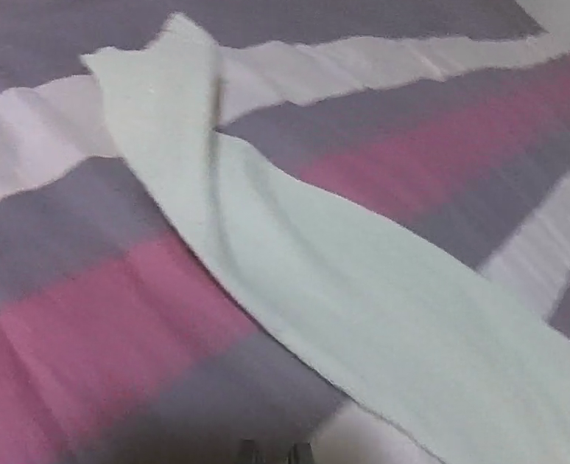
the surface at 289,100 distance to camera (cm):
33
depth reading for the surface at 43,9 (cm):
27
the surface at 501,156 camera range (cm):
45
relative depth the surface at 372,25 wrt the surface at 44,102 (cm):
24
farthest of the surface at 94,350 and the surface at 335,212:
surface at 335,212
